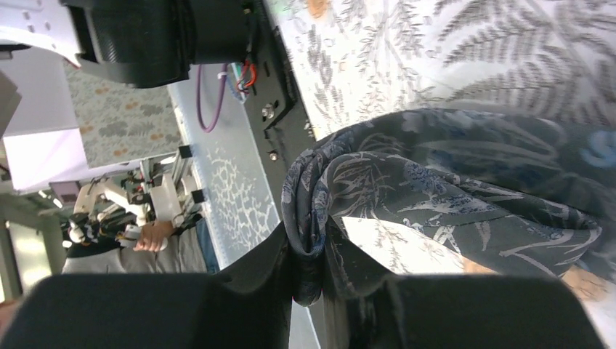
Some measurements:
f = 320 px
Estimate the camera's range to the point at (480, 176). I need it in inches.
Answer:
about 5.9 inches
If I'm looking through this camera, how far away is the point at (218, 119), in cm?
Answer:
about 48.7 centimeters
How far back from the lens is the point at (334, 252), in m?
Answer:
about 0.092 meters
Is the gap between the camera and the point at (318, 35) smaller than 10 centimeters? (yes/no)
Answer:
no
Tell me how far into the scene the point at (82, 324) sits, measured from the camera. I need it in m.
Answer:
about 0.030 meters
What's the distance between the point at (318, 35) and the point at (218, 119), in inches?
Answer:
about 11.5 inches
